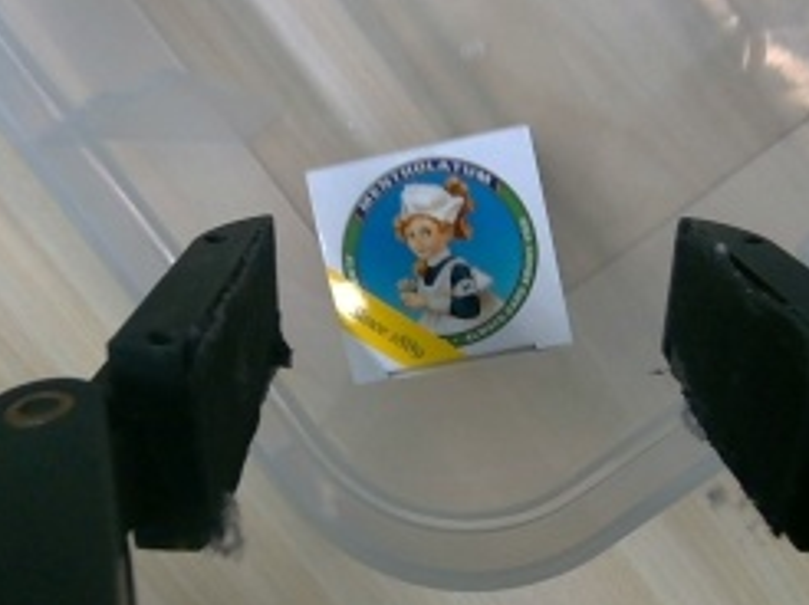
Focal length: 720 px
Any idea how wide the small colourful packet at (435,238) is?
Looks like 4.4 cm.

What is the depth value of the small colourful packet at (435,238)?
Maybe 14.0 cm.

